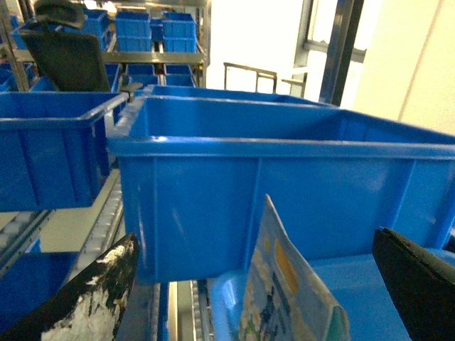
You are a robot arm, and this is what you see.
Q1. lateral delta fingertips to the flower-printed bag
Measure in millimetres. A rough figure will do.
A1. right by 26

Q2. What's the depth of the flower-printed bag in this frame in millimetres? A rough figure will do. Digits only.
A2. 183

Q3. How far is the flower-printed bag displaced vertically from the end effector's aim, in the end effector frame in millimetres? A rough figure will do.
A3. down by 93

